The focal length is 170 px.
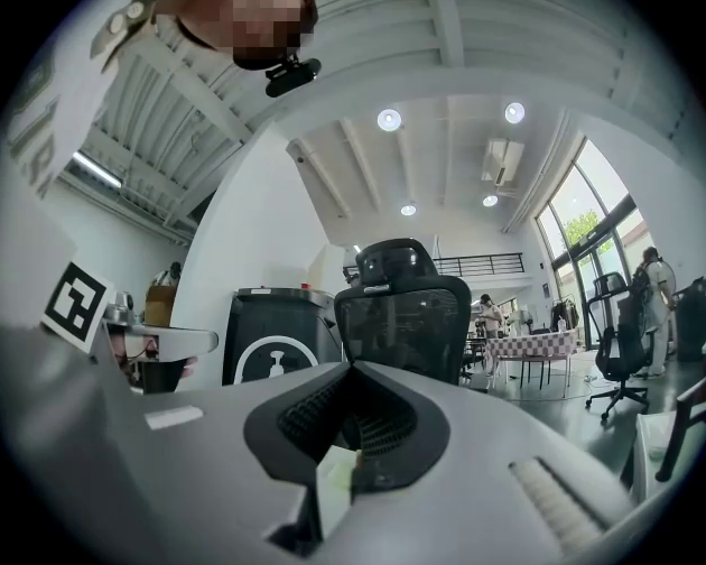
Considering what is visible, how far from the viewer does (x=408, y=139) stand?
372.2 cm

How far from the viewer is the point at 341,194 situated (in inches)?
240.35

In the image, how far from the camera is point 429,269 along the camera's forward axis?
1.685 feet

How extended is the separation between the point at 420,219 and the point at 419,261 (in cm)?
646.9

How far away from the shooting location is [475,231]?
5218 mm

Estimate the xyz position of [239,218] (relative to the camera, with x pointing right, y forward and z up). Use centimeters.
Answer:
(-64.2, 81.6, 36.0)

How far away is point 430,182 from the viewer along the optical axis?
193.52 inches

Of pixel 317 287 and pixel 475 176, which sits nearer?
pixel 317 287

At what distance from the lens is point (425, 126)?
3.237 metres

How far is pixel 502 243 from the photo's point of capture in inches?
185.74

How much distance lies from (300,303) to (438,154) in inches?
225.78

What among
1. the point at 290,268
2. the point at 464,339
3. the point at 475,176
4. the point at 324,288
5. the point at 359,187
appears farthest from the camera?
the point at 359,187

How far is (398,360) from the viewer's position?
534 millimetres

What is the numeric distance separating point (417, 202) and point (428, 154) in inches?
77.59

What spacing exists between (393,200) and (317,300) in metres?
6.516

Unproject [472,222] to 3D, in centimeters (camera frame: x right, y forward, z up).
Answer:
(441.4, 529.4, 219.9)

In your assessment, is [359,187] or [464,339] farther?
[359,187]

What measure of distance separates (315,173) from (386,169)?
2395 mm

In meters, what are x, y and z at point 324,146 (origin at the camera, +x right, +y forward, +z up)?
(-0.881, 4.296, 4.162)

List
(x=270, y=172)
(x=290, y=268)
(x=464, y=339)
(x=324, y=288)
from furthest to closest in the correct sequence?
(x=290, y=268)
(x=324, y=288)
(x=270, y=172)
(x=464, y=339)

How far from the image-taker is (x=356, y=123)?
362.4cm

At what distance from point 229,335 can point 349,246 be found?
21.323 feet

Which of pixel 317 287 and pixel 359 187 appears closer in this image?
pixel 317 287
